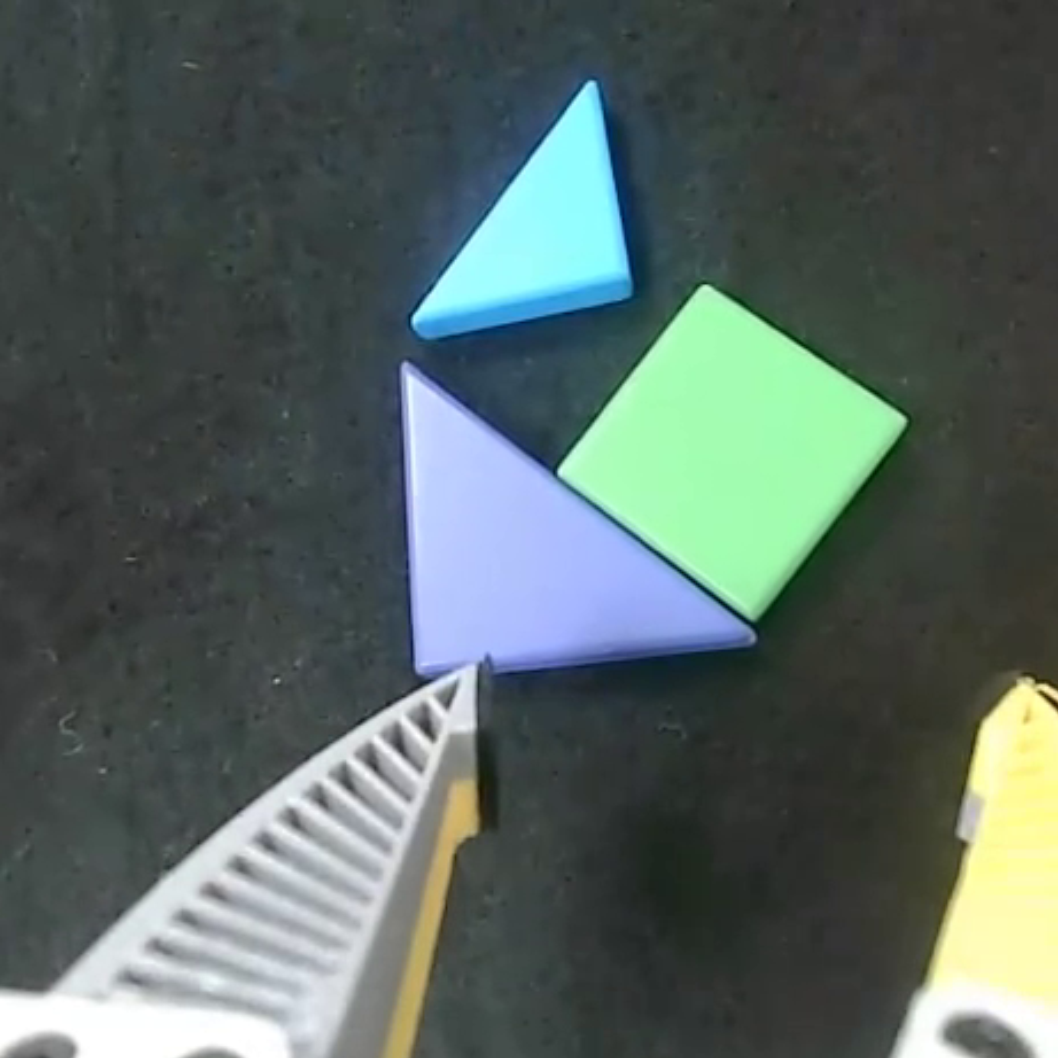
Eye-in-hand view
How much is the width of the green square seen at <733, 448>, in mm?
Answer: around 35 millimeters
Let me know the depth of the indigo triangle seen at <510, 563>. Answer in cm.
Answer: around 14.2 centimeters
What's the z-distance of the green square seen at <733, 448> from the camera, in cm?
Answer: around 14.0 centimeters
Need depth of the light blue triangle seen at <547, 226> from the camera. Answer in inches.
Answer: around 6.1 inches
